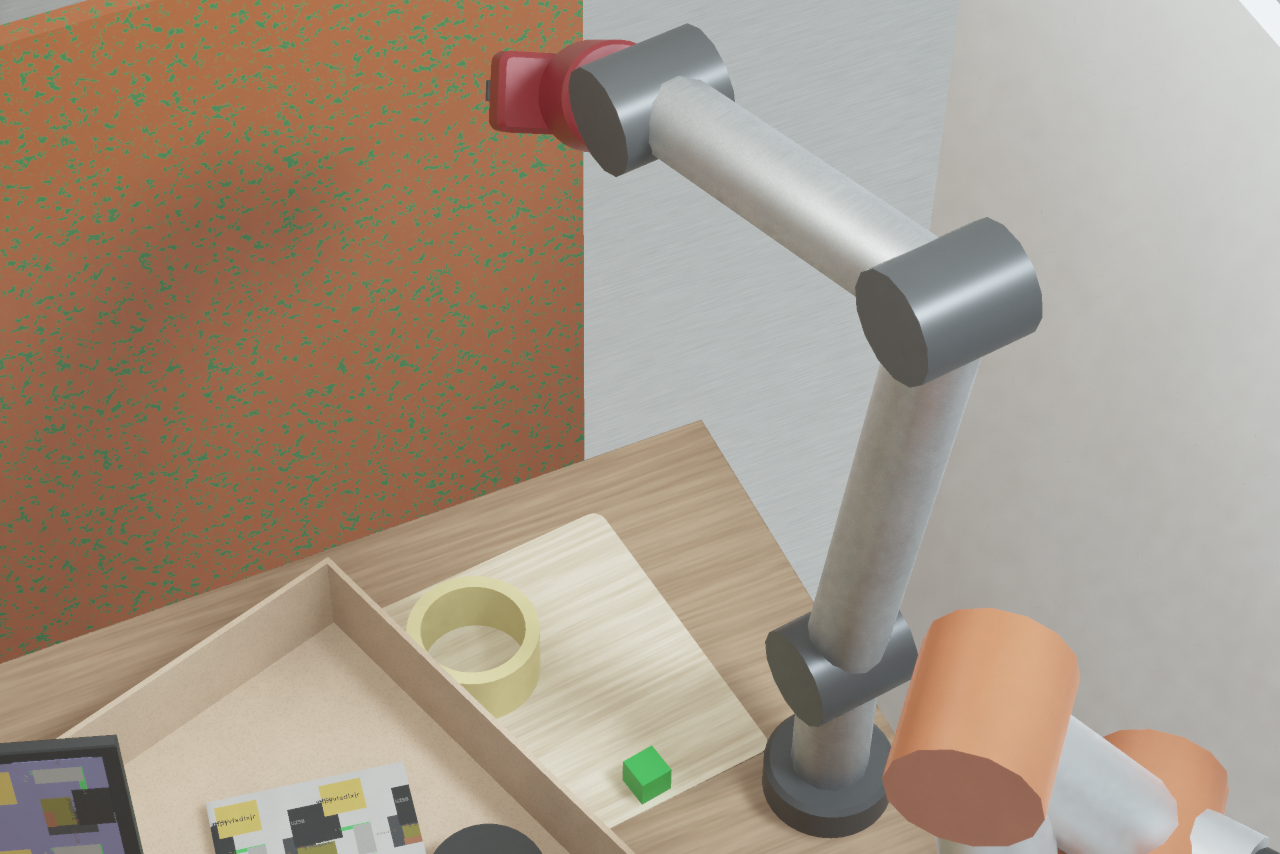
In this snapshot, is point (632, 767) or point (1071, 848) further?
point (632, 767)

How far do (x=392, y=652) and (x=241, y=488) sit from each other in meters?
0.464

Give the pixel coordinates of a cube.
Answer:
(647, 774)

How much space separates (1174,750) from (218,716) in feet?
2.279

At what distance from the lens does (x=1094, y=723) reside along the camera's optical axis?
2.264m

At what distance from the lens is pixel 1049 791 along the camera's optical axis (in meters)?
1.618

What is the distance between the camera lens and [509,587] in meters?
2.114

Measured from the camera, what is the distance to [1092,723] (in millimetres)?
2268

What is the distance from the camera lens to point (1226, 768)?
6.789 ft

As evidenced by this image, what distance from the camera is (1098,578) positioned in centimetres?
216.9

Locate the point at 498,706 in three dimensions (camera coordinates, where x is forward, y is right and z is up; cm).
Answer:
(208.7, -10.2, -20.1)

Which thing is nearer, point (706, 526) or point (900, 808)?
point (900, 808)

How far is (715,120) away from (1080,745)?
1.381ft

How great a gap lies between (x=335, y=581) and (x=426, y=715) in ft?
0.384

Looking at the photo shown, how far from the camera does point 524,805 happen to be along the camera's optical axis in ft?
6.705

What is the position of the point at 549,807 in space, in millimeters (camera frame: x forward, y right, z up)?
(2008, -63, -263)

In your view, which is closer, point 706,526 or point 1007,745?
point 1007,745

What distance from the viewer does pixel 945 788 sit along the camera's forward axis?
63.70 inches
